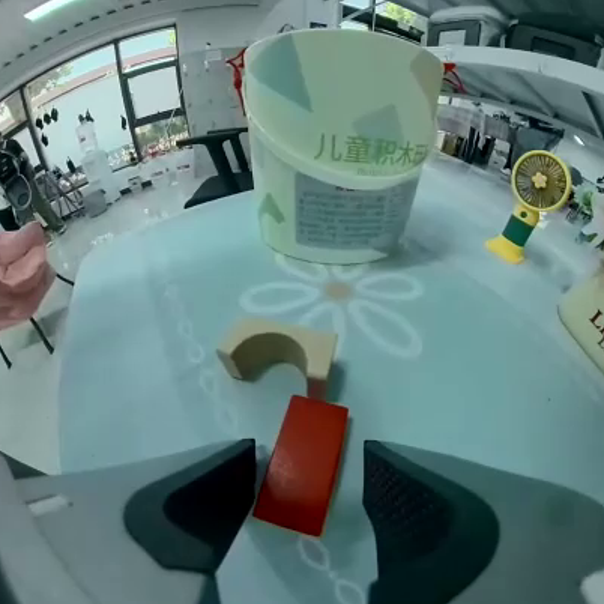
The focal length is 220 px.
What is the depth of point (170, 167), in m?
2.45
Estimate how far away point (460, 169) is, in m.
0.70
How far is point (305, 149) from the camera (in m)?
0.14
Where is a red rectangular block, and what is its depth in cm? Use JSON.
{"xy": [301, 465], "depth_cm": 9.4}
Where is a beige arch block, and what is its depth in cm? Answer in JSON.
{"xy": [277, 355], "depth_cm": 13.7}
